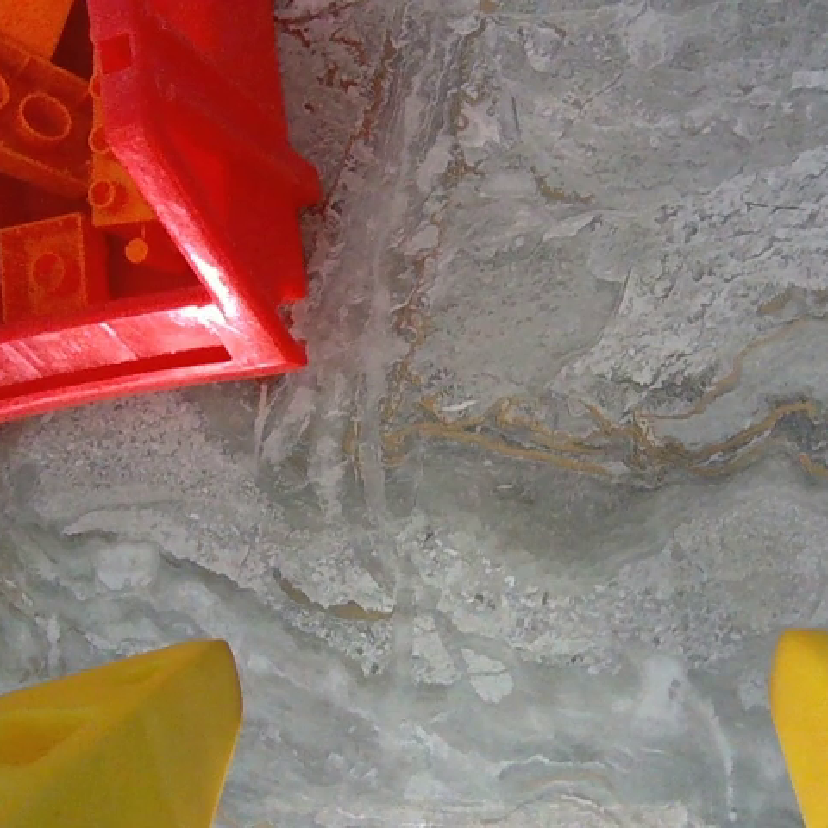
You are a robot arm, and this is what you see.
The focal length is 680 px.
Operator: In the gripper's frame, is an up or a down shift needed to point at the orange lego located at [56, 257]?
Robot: up
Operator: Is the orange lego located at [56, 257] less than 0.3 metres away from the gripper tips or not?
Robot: yes
